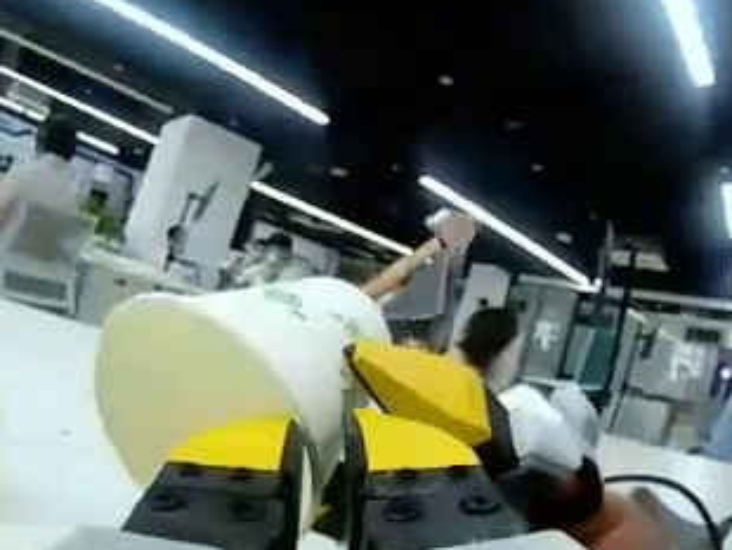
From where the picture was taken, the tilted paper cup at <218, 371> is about 0.12 m away.
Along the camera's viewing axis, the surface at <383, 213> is 5.40 m out.
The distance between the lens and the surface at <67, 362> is 0.69 m.
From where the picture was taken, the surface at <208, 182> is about 4.73 m away.
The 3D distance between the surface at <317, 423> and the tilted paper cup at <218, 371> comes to 0.03 m.
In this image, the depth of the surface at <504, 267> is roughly 5.76 m.
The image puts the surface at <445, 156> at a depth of 4.55 m.
